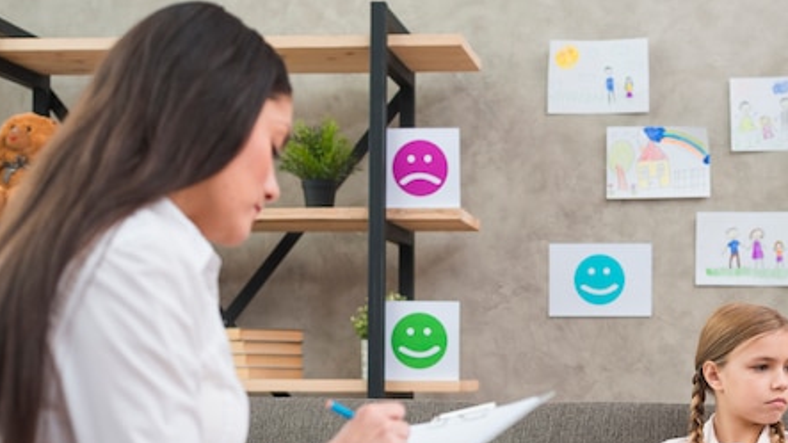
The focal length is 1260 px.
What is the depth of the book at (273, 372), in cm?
352.0
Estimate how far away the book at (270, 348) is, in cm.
350.9
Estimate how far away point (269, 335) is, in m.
3.523
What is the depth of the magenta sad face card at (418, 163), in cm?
345.7
